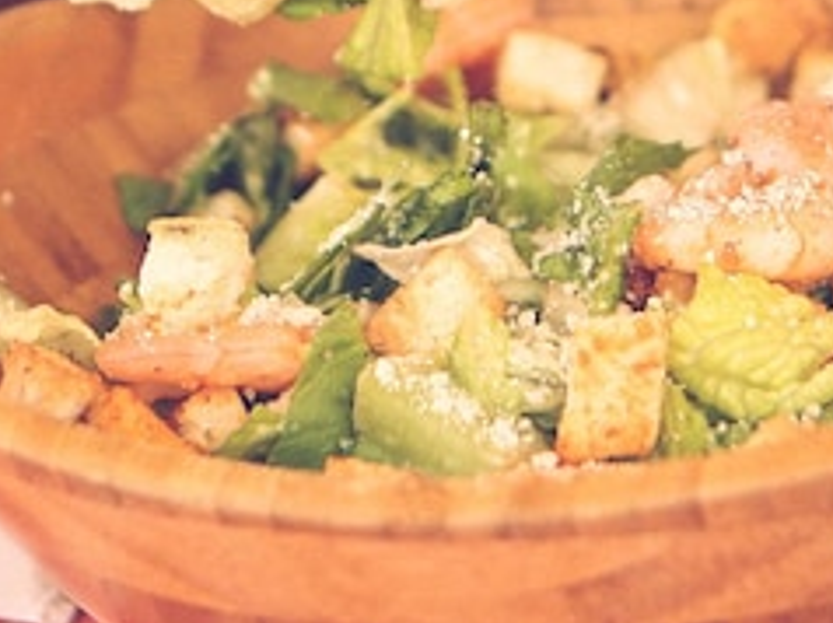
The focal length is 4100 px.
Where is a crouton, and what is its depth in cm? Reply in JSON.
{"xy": [614, 386], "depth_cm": 59.2}
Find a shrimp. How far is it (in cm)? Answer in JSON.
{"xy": [789, 194], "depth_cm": 62.3}
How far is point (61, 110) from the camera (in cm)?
72.1
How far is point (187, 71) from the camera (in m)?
0.738
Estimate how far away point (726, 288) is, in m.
0.611
